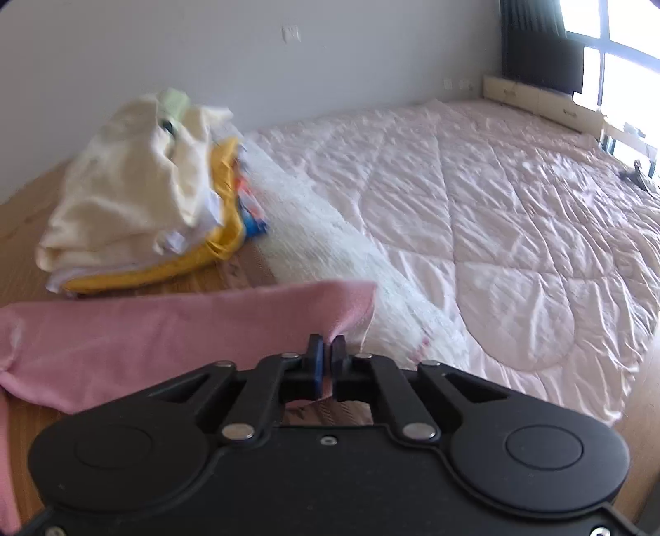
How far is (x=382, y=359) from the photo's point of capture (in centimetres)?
9.5

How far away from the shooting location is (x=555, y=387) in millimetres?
368

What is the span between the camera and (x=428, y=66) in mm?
1703

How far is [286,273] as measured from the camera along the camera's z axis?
23.0cm

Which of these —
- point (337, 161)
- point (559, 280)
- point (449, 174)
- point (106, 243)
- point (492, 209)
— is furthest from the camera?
point (337, 161)

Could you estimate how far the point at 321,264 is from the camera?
230mm

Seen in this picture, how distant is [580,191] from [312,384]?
4.128ft

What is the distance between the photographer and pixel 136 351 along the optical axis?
16.9 cm

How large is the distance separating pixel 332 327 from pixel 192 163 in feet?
0.639

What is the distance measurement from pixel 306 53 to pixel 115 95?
3.392 ft

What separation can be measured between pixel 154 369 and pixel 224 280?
0.093 meters

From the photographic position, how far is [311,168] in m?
1.117

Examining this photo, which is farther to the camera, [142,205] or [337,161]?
[337,161]

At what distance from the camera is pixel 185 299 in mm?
214

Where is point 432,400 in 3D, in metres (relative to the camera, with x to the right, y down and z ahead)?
(0.027, 0.035, 0.075)

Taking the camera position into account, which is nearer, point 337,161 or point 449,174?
point 449,174

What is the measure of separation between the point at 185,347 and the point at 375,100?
195.1 cm

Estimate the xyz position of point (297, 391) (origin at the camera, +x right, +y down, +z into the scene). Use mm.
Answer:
(-12, 38, 92)

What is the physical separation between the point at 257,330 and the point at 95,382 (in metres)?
0.125

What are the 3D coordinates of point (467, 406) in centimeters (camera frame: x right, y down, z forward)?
(3.1, 3.1, 6.2)

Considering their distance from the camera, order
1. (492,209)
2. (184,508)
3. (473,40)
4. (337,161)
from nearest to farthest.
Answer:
(184,508) < (492,209) < (337,161) < (473,40)

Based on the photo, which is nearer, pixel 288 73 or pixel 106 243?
pixel 106 243

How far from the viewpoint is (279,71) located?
4.485 feet
